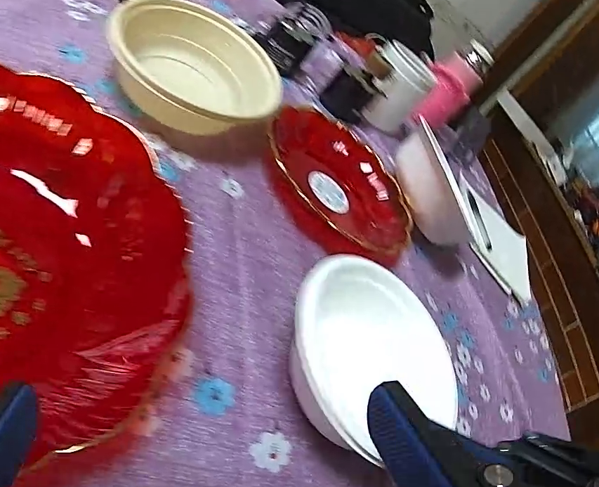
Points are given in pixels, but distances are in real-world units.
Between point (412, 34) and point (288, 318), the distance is 63.4 in.
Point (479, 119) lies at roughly 21.2 in from the camera.
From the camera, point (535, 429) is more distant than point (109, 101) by 5.8 in.
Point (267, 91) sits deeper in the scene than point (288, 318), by 2.7 in.
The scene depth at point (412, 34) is 60.6 in.
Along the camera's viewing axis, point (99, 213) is 7.8 in out.
